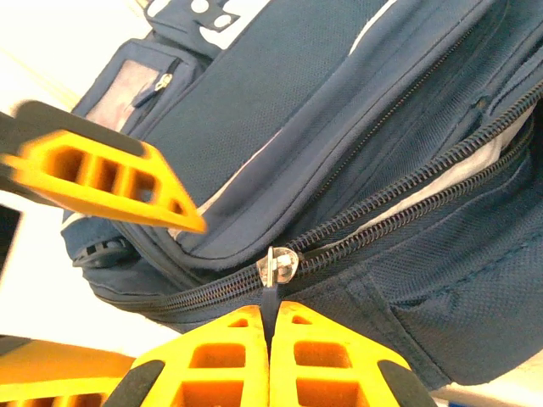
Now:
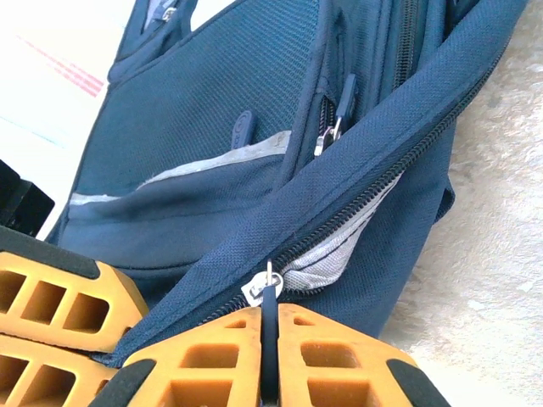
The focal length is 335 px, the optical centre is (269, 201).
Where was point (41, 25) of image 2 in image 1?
[26, 41]
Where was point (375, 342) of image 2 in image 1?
on the gripper
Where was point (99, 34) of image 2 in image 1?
[80, 52]
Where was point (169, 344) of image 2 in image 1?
on the gripper
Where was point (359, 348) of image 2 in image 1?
on the gripper
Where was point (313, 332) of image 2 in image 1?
on the gripper
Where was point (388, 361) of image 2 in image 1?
on the gripper
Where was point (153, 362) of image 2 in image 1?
on the gripper
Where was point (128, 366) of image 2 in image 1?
on the gripper
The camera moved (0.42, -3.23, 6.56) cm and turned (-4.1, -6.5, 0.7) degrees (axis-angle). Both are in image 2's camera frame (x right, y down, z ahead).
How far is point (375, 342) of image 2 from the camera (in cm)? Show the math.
Match in image 1: it moves with the camera, so can't triangulate
Depth by eye: about 7.1 cm
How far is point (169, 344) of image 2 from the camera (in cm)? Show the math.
Match in image 1: it moves with the camera, so can't triangulate
Depth by eye: about 7.0 cm
